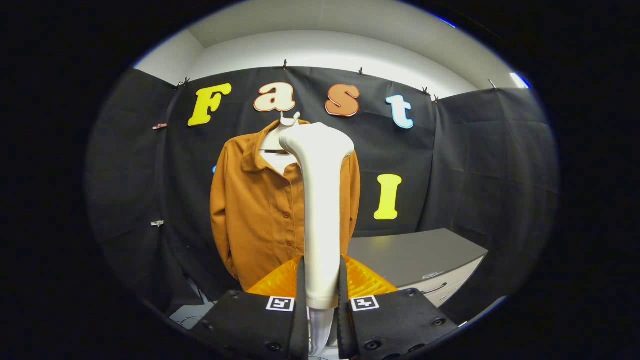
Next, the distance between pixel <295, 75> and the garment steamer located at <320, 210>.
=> About 108.9 cm.
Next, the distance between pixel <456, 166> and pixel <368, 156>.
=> About 66.1 cm.
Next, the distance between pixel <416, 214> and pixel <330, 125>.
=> About 92.5 cm.
